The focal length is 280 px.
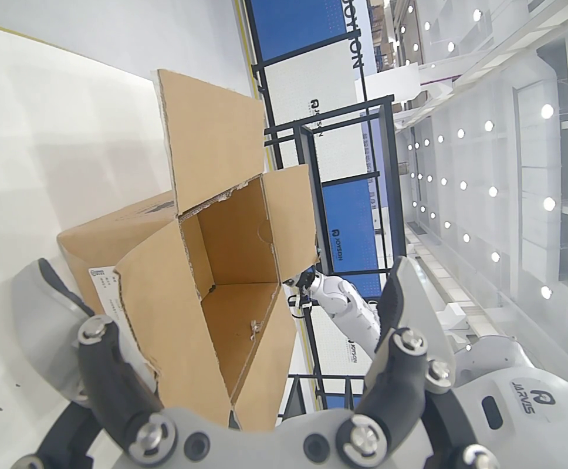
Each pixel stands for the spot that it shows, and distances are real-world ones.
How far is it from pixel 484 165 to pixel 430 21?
266.6cm

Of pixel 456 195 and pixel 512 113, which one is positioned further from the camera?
pixel 456 195

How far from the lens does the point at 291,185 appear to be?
0.584 meters

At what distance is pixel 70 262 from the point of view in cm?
29.5

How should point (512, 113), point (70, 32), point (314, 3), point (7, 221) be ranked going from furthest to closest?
point (512, 113), point (314, 3), point (70, 32), point (7, 221)

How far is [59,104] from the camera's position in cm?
31.1

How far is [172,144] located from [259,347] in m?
0.301

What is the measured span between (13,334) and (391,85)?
4.939m

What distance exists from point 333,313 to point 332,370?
10.490 feet

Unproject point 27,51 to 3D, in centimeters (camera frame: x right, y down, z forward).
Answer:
(-28.2, -20.5, 27.6)

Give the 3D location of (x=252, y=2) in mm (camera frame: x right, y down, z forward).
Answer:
(-334, -2468, 2973)

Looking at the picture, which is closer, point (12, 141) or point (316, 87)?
point (12, 141)

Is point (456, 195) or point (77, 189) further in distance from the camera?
point (456, 195)

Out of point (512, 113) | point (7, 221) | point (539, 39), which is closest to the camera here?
point (7, 221)

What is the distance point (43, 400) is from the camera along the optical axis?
0.808 feet

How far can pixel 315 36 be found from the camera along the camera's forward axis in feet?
9.780

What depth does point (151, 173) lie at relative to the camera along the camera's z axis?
0.460 m

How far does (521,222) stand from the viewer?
4508mm

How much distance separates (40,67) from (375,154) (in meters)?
3.150

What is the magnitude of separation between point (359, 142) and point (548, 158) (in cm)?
285.5

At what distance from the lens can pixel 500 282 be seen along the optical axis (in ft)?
16.722

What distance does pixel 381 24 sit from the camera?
4939 mm

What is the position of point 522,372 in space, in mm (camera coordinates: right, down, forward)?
(434, 249, 505)
